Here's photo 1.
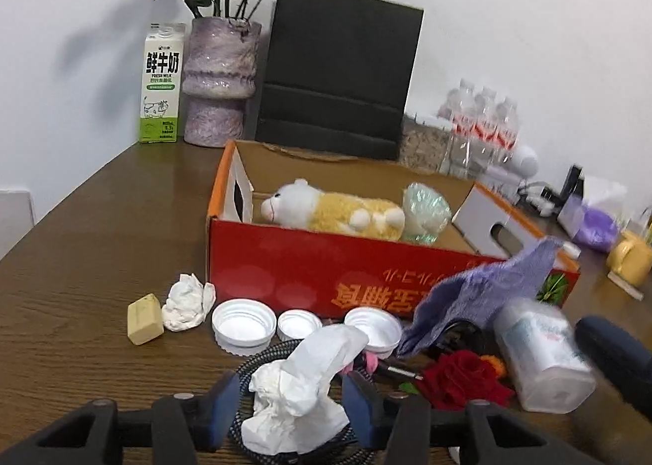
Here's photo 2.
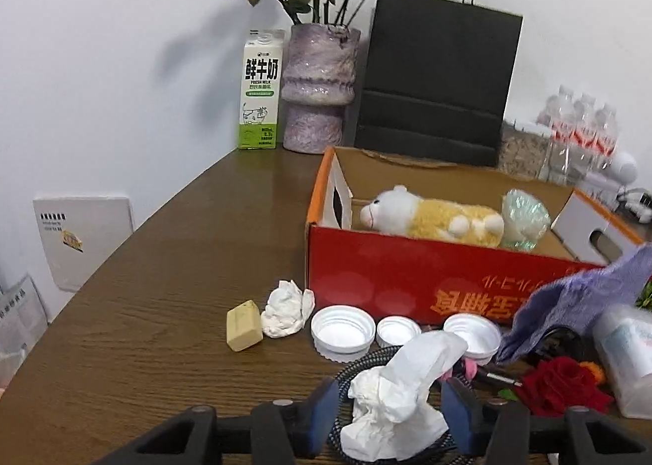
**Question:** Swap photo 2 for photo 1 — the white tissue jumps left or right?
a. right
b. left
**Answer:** b.

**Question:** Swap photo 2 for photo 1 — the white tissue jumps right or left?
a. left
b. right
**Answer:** a.

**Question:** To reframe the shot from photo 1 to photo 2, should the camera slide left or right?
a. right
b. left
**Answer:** b.

